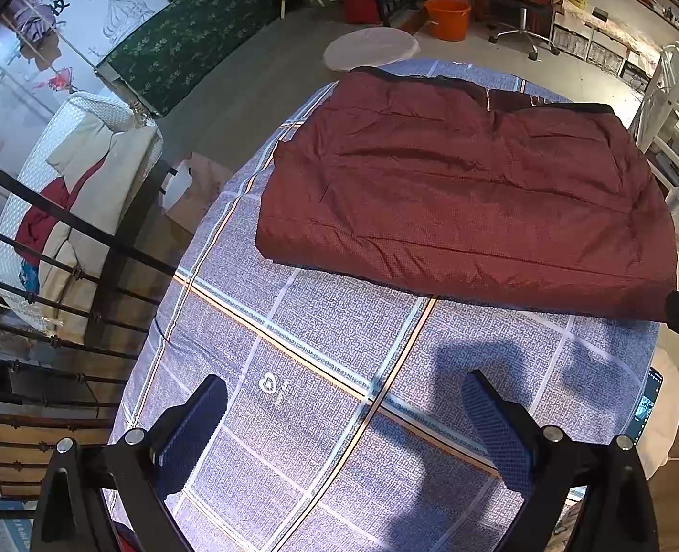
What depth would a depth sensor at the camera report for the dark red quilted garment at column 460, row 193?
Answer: 257 mm
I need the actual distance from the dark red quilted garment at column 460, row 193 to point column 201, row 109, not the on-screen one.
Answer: 1871 mm
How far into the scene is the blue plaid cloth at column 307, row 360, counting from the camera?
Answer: 322 mm
